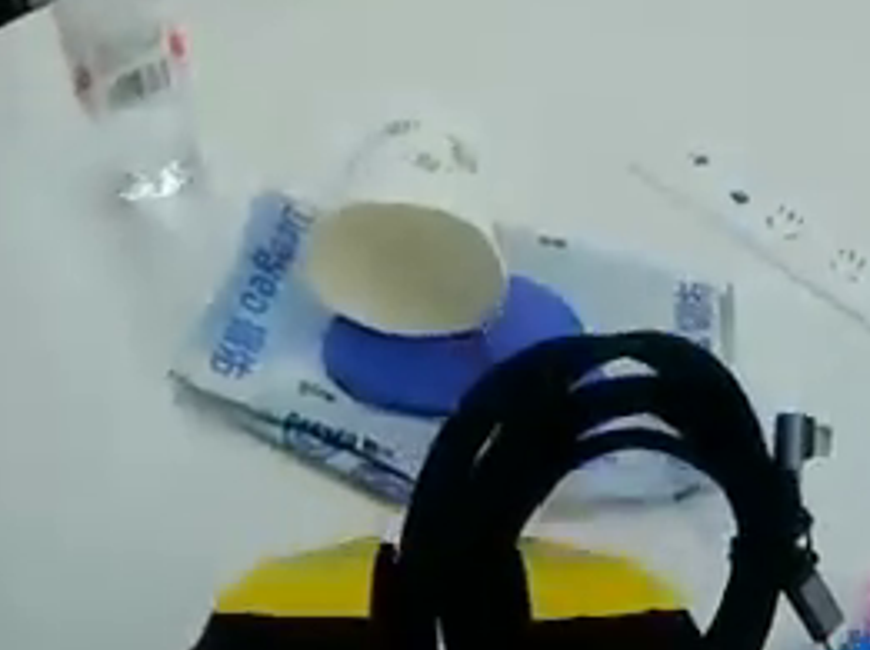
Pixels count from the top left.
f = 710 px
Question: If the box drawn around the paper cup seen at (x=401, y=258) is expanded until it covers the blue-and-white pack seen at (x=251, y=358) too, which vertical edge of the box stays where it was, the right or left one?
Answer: right

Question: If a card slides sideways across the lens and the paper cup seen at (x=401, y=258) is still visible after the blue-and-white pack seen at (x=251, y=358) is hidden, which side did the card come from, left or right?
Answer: left

